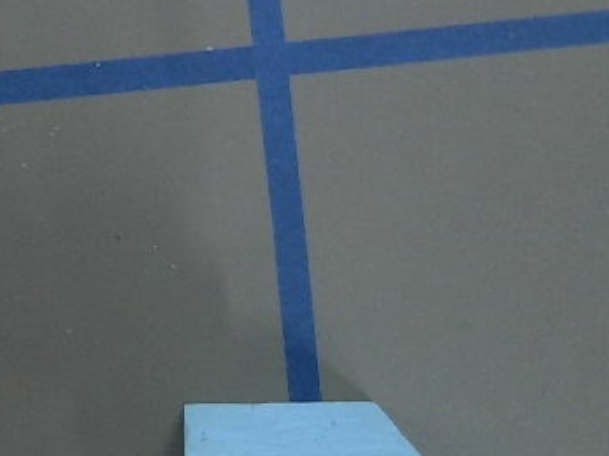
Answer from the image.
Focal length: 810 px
<question>Range to the spot at pixel (415, 351)? Round it. Don't use digits.</question>
<answer>Twenty-six centimetres</answer>
<question>The spot at pixel (562, 269) is how far from the spot at pixel (137, 137)? Round it. Don't use digits.</question>
<answer>Fourteen centimetres</answer>
<question>Looking at this photo, what's the depth of the spot at pixel (576, 237)? Round it. Don't use digits.</question>
<answer>Twenty-six centimetres</answer>
<question>For this image, determine the depth of the spot at pixel (562, 269). Round it. Don't use digits.</question>
<answer>Twenty-six centimetres</answer>
